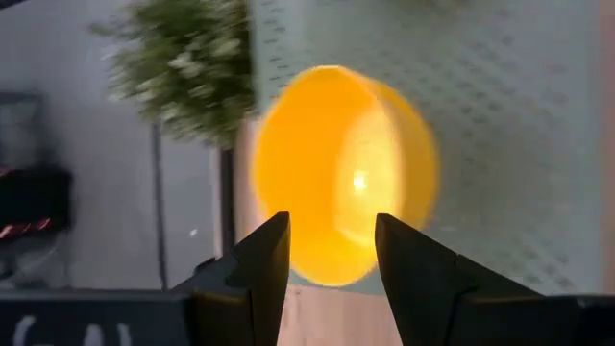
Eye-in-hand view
What two moves in the plane perpendicular to the gripper's axis would put the TCP in line with the leafy plant at pixel <180, 53>?
The offset is 124mm left and 64mm up.
How far in the gripper's pointing direction does the leafy plant at pixel <180, 53> lie beyond the fingertips?
192mm or so.
